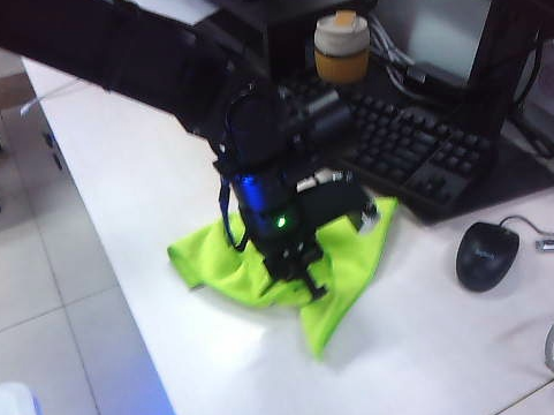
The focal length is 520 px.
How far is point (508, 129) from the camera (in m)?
0.742
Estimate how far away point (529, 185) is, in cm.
71.0
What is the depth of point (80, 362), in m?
1.424
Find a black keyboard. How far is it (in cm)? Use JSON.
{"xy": [415, 145], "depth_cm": 70.8}
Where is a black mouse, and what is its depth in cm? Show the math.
Location: (486, 255)
Endpoints: (458, 246), (509, 269)
Size in the image = √((509 − 458)² + (269 − 246)²) = 56 px
Actual size ≈ 6.1 cm
Distance = focal length × actual size / size in the image = 520 × 6.1 / 56 = 56.6 cm
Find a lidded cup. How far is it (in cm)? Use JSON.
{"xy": [340, 47], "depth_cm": 79.4}
